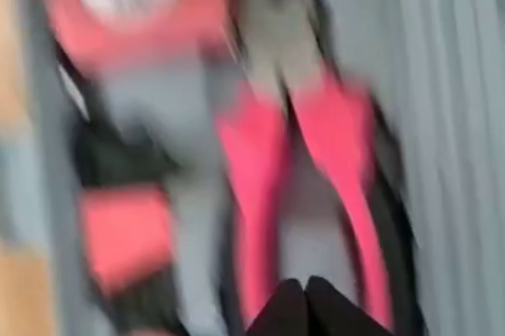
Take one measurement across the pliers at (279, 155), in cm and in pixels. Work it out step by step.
Physical size: about 4.6 cm
Opposite edges: (227, 160), (371, 147)
Size in the image = sqrt((371 - 227)^2 + (160 - 147)^2) = 145 px
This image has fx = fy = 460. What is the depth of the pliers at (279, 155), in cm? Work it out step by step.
Depth = focal length * physical size / size in the image = 460 * 4.6 / 145 = 14.6 cm
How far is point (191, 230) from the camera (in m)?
0.160
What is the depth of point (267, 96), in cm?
14.7
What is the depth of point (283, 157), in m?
0.147
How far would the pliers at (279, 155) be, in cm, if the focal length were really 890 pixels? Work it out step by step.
Depth = focal length * physical size / size in the image = 890 * 4.6 / 145 = 28.2 cm
